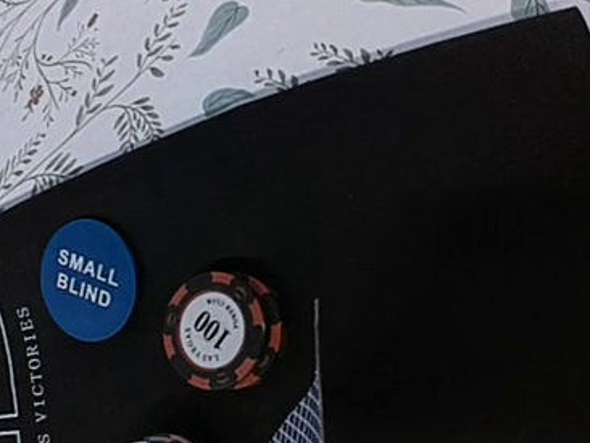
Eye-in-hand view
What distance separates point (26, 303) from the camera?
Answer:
That's 8.7 in.
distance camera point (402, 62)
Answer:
About 7.0 in.
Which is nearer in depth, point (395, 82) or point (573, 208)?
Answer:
Point (573, 208) is closer to the camera.
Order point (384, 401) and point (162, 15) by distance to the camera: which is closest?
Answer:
Going with point (384, 401).
